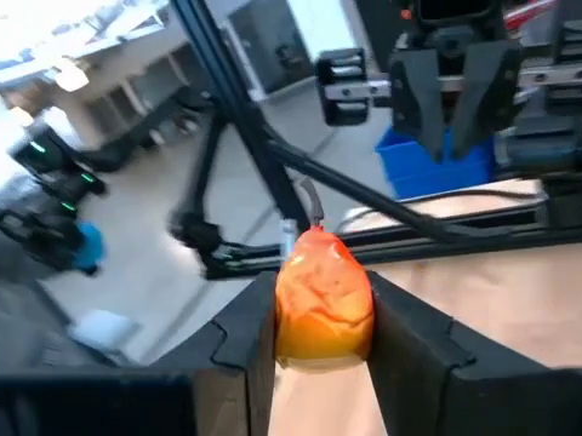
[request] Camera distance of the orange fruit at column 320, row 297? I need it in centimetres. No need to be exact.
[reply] That's 9 cm.
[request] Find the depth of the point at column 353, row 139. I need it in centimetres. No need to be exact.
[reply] 378 cm, roughly.
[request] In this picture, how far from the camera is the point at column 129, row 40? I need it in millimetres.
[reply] Around 4878 mm.
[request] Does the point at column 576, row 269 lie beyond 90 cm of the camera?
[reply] no
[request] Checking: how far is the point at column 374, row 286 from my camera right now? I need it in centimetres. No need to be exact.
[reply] The point at column 374, row 286 sits about 9 cm away.
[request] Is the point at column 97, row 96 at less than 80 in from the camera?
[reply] no
